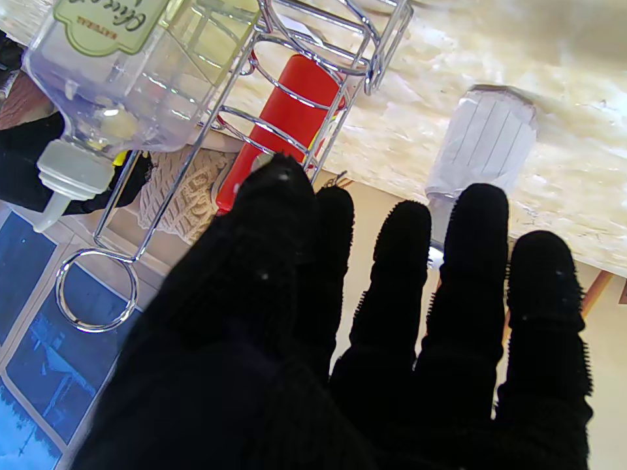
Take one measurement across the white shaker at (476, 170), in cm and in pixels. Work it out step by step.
Real size ~ 4.1 cm
Edges: (438, 152), (513, 187)
Size in the image = sqrt((513 - 438)**2 + (187 - 152)**2) = 83 px
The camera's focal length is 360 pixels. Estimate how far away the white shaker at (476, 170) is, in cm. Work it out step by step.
Distance from the camera = focal length * real size / size in the image = 360 * 4.1 / 83 = 17.8 cm
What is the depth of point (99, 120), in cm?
12.0
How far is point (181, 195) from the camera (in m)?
0.605
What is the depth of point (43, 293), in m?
0.625
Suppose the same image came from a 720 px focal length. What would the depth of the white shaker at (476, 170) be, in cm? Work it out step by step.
Distance from the camera = focal length * real size / size in the image = 720 * 4.1 / 83 = 35.6 cm
